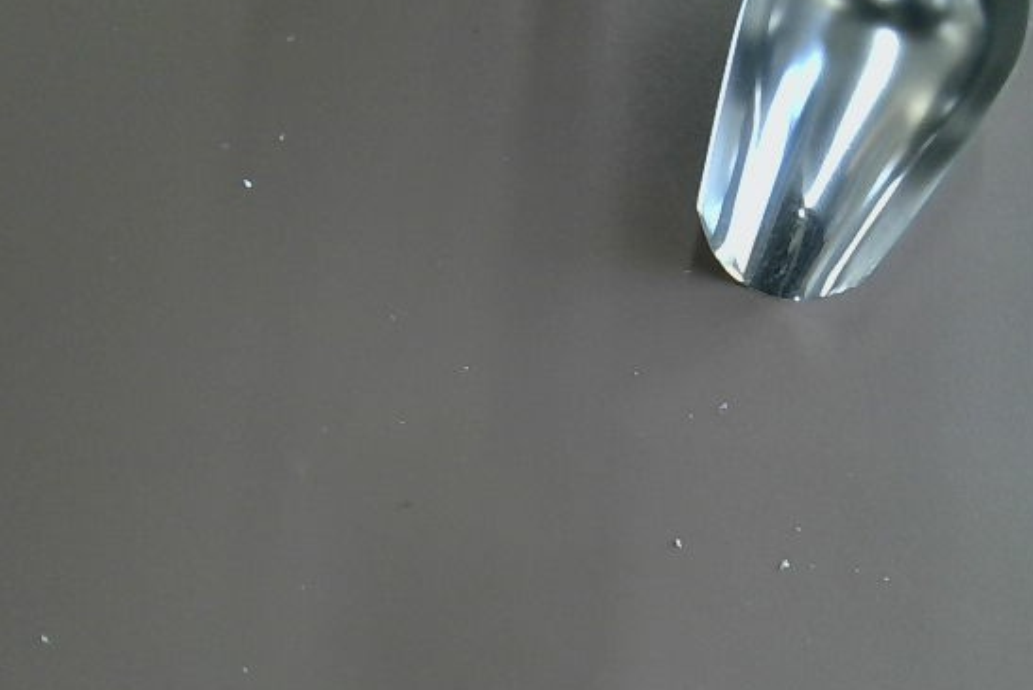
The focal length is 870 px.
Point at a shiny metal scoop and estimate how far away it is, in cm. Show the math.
Pixel: (854, 121)
Opposite edges: (719, 89), (961, 147)
Span in the image = √((961 − 719)² + (147 − 89)²) = 249 px
True span ≈ 8.9 cm
Distance = focal length × true span / span in the image = 870 × 8.9 / 249 = 31.1 cm
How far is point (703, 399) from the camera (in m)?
0.33
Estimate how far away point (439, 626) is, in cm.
33.3
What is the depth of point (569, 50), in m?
0.35
